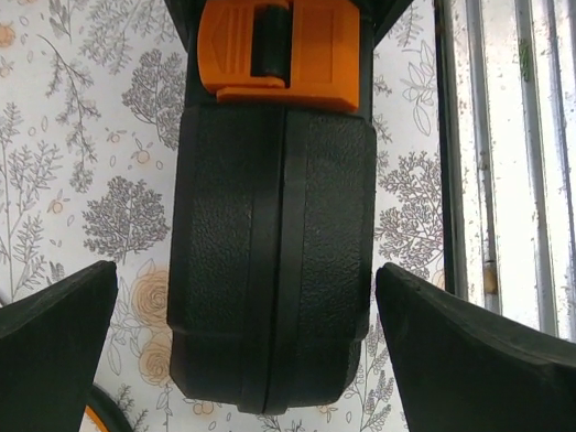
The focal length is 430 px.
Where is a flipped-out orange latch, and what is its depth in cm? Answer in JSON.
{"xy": [324, 69], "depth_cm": 13.8}
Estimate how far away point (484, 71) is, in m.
0.271
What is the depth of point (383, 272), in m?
0.141
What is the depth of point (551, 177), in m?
0.257
